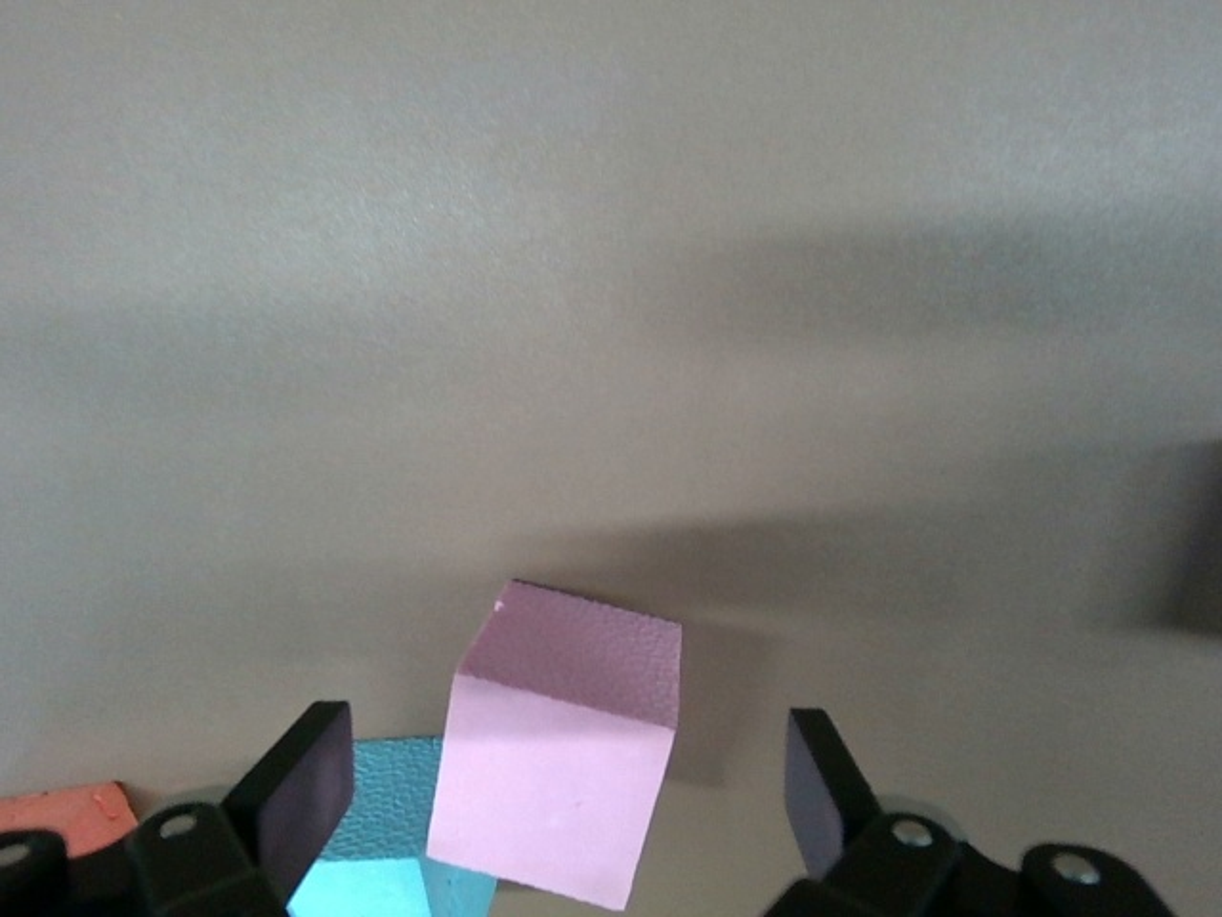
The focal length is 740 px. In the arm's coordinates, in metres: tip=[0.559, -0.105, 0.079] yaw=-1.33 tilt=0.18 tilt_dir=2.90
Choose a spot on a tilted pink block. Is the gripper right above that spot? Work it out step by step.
Tilted pink block: pixel (564, 765)
Where the gripper would land: (606, 593)
Gap right in the picture ≈ -0.007 m
Gap up in the picture ≈ -0.024 m
Picture right, in the arm's axes = (cos(yaw), sin(yaw)) = (cos(-1.33), sin(-1.33)) = (0.238, -0.971)
Picture up, in the arm's axes = (-sin(yaw), cos(yaw)) = (0.971, 0.238)
Move = gap right × picture right + gap up × picture up = -0.007 × (0.238, -0.971) + (-0.024) × (0.971, 0.238) = (-0.025, 0.001) m
Target = tip + move = (0.559, -0.105) + (-0.025, 0.001) = (0.534, -0.104) m
Distance to move = √((-0.025)² + 0.001²) = 0.025 m
Lined up (within 0.02 m)? 0.025 ≥ 0.02, so no
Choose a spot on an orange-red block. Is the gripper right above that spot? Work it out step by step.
Orange-red block: pixel (67, 812)
Where the gripper would land: (606, 593)
Gap right in the picture ≈ -0.202 m
Gap up in the picture ≈ -0.087 m
Picture right, in the arm's axes = (cos(yaw), sin(yaw)) = (cos(-1.33), sin(-1.33)) = (0.238, -0.971)
Picture up, in the arm's axes = (-sin(yaw), cos(yaw)) = (0.971, 0.238)
Move = gap right × picture right + gap up × picture up = -0.202 × (0.238, -0.971) + (-0.087) × (0.971, 0.238) = (-0.133, 0.175) m
Target = tip + move = (0.559, -0.105) + (-0.133, 0.175) = (0.426, 0.070) m
Distance to move = √((-0.133)² + 0.175²) = 0.220 m
Lined up (within 0.02 m)? 0.220 ≥ 0.02, so no
